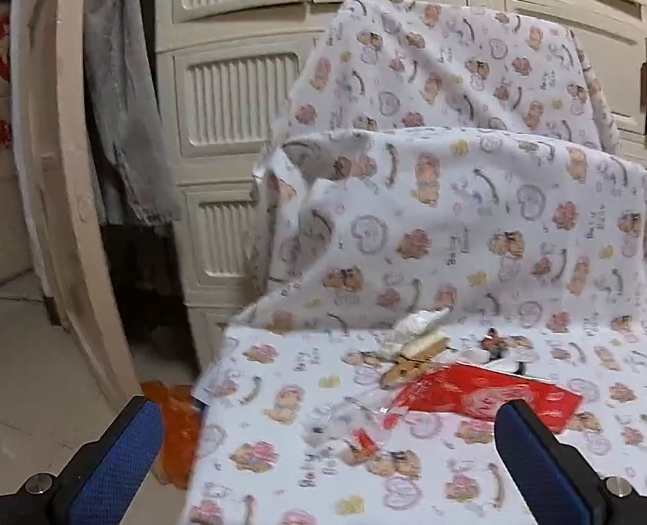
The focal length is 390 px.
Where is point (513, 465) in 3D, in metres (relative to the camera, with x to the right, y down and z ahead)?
(0.051, 0.054, 0.086)

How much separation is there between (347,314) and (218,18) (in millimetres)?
523

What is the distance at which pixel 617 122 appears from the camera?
0.59 metres

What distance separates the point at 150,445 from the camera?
93 mm

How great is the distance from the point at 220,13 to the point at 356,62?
0.851 ft

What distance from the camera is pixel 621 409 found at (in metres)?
0.26

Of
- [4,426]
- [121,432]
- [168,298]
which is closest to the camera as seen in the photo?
[121,432]

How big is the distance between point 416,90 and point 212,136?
1.126 feet

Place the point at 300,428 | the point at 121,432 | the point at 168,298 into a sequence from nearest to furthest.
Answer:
1. the point at 121,432
2. the point at 300,428
3. the point at 168,298

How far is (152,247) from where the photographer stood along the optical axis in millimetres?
1118

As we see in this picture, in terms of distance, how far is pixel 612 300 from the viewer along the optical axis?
376 millimetres

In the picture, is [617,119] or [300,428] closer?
[300,428]

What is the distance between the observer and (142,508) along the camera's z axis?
59.6 cm

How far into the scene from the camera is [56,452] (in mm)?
693

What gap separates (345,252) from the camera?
0.35 m

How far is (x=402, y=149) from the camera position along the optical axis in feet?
1.12

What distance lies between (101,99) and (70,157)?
7.87 inches

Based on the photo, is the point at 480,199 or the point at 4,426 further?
the point at 4,426

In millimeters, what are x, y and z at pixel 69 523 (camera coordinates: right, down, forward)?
(-50, 50, 51)

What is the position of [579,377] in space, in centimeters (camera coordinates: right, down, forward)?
(25.0, 10.8, 31.1)

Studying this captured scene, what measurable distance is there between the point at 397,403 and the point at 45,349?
1.33 metres

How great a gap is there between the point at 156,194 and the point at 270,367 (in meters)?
0.40

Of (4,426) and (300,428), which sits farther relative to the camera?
(4,426)
